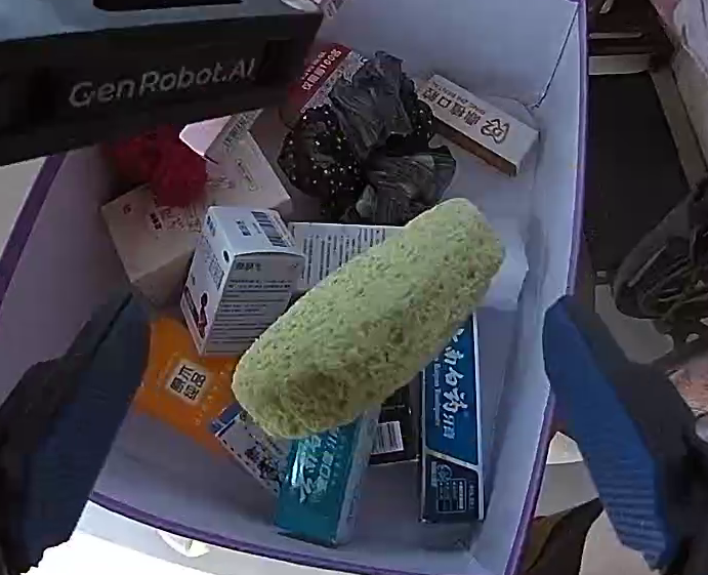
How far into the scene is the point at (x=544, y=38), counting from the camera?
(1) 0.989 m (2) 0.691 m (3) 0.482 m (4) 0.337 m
(4) 0.337 m
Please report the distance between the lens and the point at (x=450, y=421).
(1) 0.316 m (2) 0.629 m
(1) 0.316 m
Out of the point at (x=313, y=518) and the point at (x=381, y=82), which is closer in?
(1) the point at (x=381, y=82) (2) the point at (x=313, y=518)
(2) the point at (x=313, y=518)
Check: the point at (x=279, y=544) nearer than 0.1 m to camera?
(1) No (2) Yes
(1) No
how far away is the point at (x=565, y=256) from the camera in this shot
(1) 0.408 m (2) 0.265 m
(2) 0.265 m
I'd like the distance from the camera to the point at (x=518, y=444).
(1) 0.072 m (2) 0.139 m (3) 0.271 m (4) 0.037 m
(3) 0.271 m
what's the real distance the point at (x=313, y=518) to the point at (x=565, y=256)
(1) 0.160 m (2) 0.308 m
(1) 0.160 m
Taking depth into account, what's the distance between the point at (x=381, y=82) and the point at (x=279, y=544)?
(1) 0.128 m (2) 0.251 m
(2) 0.251 m
